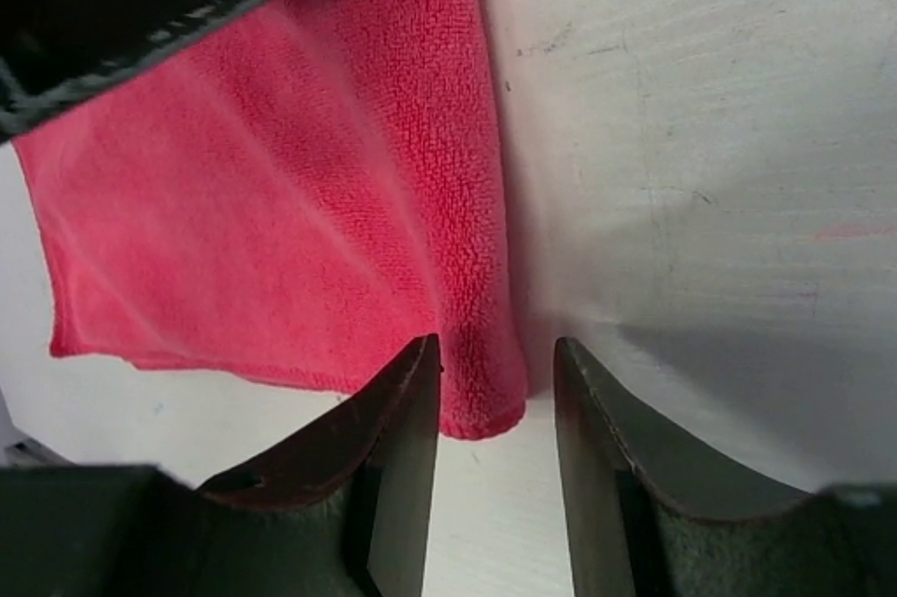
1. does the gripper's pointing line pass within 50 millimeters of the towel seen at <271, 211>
no
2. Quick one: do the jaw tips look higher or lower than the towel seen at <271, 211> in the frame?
lower
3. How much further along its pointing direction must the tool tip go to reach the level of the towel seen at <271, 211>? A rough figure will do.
about 7 centimeters
